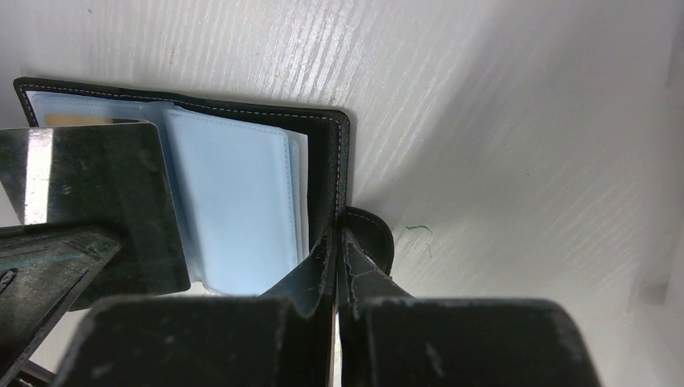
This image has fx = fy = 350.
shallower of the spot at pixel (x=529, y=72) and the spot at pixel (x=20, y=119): the spot at pixel (x=529, y=72)
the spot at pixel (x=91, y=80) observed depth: 15.6 centimeters
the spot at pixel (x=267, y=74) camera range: 13.3 centimeters
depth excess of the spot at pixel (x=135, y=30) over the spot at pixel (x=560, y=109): 2.7 centimeters
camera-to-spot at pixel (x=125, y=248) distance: 15.5 centimeters
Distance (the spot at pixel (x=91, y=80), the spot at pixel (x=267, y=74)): 8.7 centimeters
